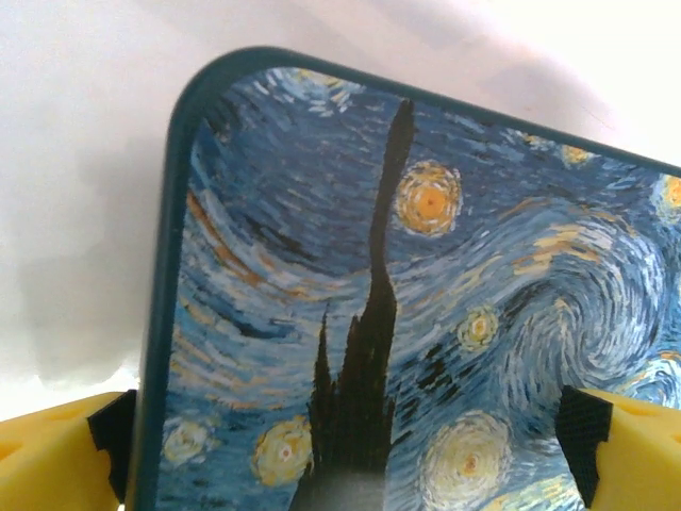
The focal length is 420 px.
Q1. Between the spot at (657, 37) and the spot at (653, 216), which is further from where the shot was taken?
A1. the spot at (657, 37)

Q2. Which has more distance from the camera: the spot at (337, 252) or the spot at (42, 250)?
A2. the spot at (42, 250)

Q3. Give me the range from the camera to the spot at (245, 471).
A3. around 75 millimetres

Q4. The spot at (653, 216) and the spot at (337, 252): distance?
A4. around 88 millimetres

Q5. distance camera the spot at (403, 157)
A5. around 80 millimetres

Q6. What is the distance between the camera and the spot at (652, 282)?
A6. around 110 millimetres

